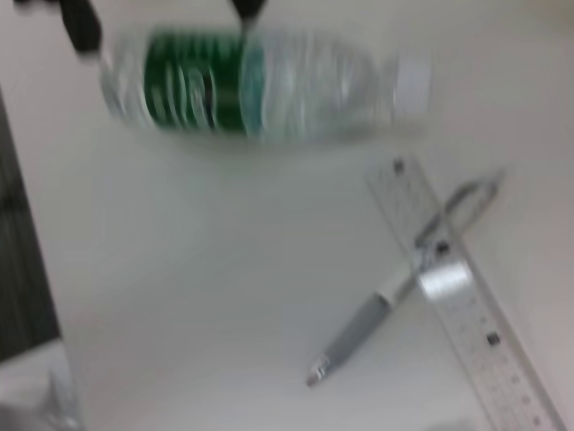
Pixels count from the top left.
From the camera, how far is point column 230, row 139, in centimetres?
35.9 cm

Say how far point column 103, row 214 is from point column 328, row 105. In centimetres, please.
14.6 cm

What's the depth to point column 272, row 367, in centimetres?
29.8 cm

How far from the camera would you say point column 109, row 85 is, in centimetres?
33.2 cm

